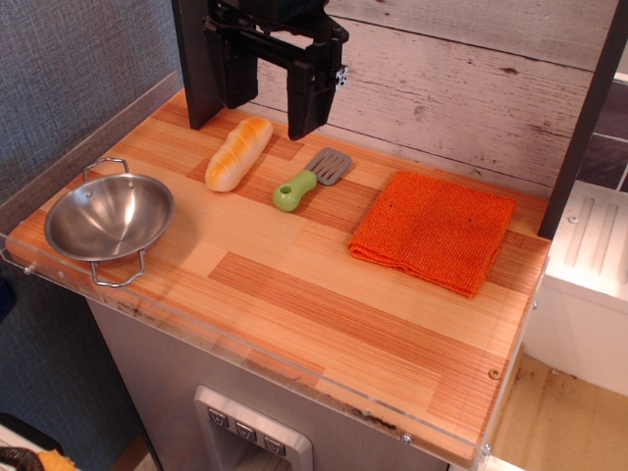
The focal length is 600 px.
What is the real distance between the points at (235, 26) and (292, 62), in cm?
5.6
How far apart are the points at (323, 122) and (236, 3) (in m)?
0.08
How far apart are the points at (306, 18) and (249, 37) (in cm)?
4.0
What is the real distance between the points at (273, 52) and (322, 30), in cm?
3.9
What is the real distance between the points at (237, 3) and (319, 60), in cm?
5.5
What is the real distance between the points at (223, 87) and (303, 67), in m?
0.07
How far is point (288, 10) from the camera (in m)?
0.31
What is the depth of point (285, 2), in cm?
30.8
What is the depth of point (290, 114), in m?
0.33
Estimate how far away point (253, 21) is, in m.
0.31
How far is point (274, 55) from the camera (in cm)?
33.0
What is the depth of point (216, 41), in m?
0.34
